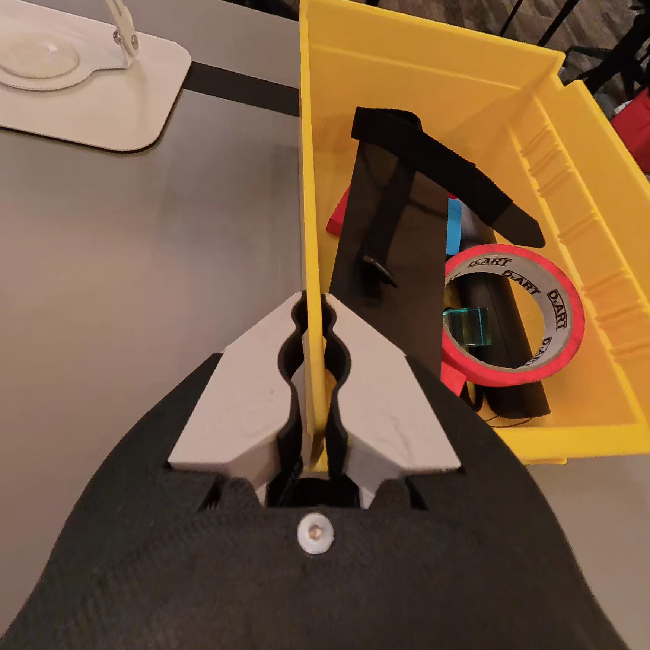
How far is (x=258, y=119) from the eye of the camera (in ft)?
0.97

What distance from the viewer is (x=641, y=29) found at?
4.836 feet

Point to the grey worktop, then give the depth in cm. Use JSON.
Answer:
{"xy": [112, 280], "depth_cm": 20.0}

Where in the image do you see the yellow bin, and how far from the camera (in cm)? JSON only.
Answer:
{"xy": [440, 56], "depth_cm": 23.5}

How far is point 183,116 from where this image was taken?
0.28 metres

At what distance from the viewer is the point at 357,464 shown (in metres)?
0.07

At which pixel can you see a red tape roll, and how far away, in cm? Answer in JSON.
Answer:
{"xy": [564, 315], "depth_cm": 20.0}

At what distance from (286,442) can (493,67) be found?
1.056ft

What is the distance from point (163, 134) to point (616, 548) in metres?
0.46

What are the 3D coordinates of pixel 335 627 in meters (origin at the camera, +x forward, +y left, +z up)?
(0.040, -0.001, -0.041)

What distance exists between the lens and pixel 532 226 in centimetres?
23.2

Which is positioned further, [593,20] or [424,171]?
[593,20]

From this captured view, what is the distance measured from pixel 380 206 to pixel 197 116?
0.684 ft

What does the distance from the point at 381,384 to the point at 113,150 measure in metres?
0.29

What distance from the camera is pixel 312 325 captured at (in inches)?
4.59

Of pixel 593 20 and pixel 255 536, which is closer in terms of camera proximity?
pixel 255 536

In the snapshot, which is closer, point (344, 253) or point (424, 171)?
point (344, 253)

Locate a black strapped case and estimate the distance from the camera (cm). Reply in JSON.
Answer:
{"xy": [402, 257], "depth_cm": 19.4}

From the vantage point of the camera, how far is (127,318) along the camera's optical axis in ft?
0.63

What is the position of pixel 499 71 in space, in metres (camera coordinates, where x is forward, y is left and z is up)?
(0.247, -0.138, 0.203)

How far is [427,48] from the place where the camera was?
230mm
